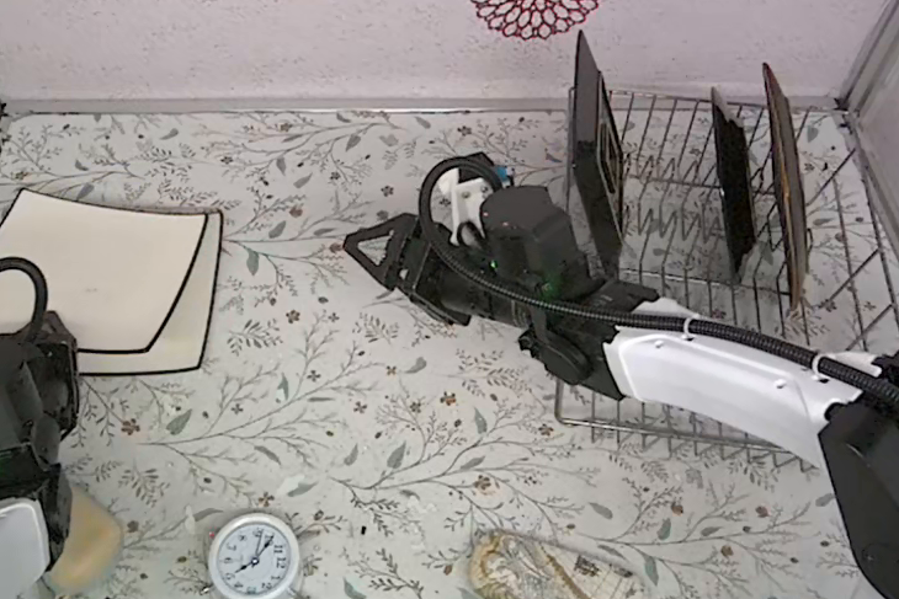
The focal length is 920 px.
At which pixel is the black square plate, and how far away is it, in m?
(596, 159), 0.922 m
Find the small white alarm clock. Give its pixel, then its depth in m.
(255, 565), 0.823 m
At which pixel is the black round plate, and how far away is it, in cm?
(732, 142), 95.3 cm
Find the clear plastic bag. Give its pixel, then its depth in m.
(551, 588), 0.815 m
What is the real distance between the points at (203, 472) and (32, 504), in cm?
29.1
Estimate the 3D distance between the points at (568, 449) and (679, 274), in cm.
25.1
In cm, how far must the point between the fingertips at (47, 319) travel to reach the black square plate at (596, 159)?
56.5
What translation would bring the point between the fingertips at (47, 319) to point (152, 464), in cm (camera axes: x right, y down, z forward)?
9.4, 15.1, 3.2
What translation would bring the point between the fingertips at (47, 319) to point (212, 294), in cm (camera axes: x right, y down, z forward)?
13.5, -0.9, 14.0
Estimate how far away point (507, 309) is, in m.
0.74
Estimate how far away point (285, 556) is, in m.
0.83
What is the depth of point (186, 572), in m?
0.86
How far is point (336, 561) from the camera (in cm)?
86.3
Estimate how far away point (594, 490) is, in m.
0.91
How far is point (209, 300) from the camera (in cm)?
102.9
